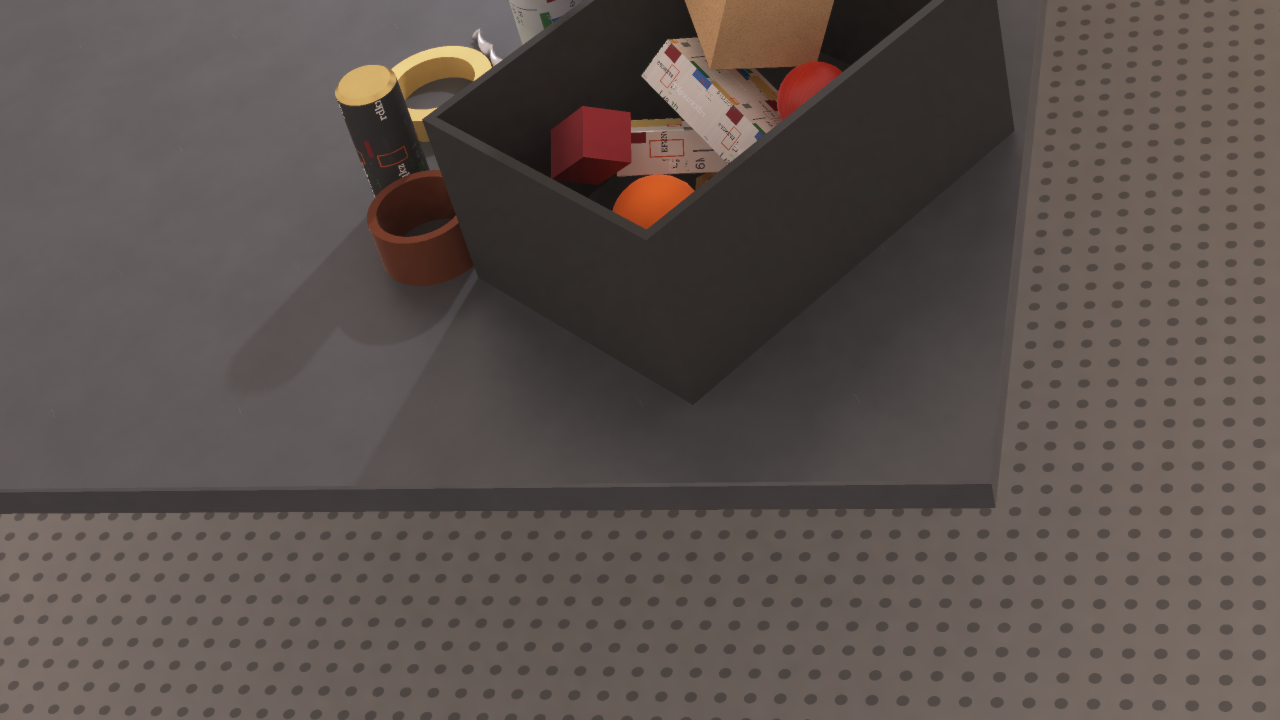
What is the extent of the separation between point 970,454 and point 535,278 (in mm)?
388

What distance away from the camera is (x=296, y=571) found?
8.877 ft

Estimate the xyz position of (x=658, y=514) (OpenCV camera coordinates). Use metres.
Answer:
(0.021, 0.174, 2.648)

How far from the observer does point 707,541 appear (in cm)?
260.3

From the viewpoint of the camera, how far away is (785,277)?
1811 mm

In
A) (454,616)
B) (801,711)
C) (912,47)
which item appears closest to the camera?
(912,47)

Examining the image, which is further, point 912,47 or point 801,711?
point 801,711

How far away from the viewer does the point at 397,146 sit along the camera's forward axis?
6.493 feet

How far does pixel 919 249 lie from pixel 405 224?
44.9 centimetres

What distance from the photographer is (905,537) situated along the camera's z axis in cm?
254.5

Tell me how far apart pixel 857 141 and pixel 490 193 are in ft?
0.942

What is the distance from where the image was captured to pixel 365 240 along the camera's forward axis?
202.6 cm

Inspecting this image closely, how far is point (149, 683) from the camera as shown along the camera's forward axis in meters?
2.630

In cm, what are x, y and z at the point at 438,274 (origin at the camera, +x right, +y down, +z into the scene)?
(-16.8, -7.1, 195.7)

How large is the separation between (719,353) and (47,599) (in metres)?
1.260

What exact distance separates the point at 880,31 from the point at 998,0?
0.494 feet

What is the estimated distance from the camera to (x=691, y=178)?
1.986m

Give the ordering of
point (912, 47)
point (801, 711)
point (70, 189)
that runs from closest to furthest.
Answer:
point (912, 47) < point (70, 189) < point (801, 711)

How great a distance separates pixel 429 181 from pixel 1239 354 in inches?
42.14

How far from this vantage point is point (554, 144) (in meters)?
1.907

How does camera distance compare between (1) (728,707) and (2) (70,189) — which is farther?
(1) (728,707)

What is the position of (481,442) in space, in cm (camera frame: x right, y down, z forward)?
(-12.2, 6.4, 181.7)

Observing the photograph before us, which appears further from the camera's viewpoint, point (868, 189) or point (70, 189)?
point (70, 189)
